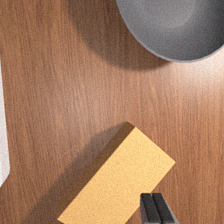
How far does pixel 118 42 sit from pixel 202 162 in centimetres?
25.1

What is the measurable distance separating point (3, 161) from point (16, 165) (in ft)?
0.09

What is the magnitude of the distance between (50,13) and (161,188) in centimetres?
31.5

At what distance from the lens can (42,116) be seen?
25.6cm

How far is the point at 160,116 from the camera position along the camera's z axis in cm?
29.4

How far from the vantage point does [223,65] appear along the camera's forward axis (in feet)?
1.00

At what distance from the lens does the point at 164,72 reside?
284 mm

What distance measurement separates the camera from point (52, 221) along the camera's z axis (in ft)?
0.93

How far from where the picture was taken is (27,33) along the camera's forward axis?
0.24m

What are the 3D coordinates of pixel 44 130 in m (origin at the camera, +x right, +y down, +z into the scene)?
(-0.094, 0.026, 0.260)

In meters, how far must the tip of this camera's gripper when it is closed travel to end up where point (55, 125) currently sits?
0.17

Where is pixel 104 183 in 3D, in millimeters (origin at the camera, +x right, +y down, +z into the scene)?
(-10, 95, 247)

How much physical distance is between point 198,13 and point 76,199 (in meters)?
0.32

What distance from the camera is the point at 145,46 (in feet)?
0.74

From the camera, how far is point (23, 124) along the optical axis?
253 mm

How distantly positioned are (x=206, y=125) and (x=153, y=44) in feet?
0.56

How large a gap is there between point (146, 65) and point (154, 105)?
63mm

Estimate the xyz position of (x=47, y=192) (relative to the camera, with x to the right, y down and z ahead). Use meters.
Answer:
(-0.094, 0.119, 0.274)

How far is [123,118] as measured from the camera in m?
0.28
